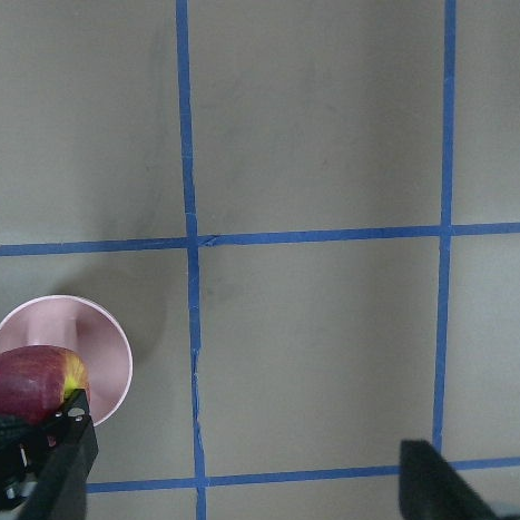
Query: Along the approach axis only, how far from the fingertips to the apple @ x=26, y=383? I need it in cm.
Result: Approximately 16.9cm.
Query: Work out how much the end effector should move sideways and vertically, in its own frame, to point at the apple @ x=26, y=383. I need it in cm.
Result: 12.6cm left; 3.4cm down.
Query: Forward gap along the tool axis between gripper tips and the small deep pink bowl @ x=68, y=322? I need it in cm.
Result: Approximately 29.5cm.
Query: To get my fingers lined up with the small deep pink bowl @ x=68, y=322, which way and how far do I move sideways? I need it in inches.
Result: 5.2in left.
